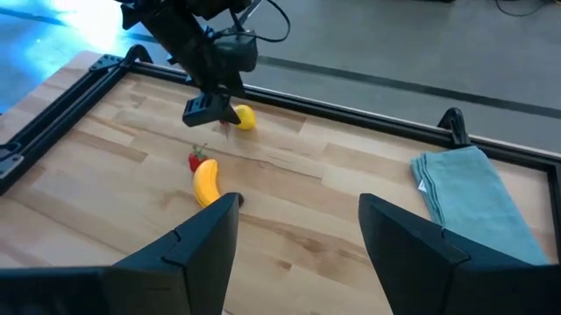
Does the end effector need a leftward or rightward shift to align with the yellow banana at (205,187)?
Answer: Left
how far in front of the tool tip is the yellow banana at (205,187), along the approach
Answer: About 30.2 centimetres
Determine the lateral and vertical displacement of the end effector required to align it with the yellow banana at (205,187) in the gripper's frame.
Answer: Left by 12.6 centimetres, down by 14.6 centimetres
